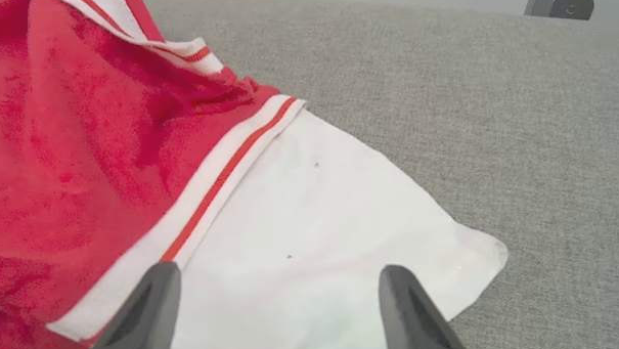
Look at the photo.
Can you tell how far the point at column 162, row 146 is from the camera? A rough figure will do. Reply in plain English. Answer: I'd estimate 21cm.
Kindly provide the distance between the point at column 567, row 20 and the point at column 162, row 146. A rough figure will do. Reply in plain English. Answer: 27cm or so.
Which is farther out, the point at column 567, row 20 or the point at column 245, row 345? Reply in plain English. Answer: Looks like the point at column 567, row 20.
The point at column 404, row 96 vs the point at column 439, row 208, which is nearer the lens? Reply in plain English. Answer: The point at column 439, row 208 is nearer.
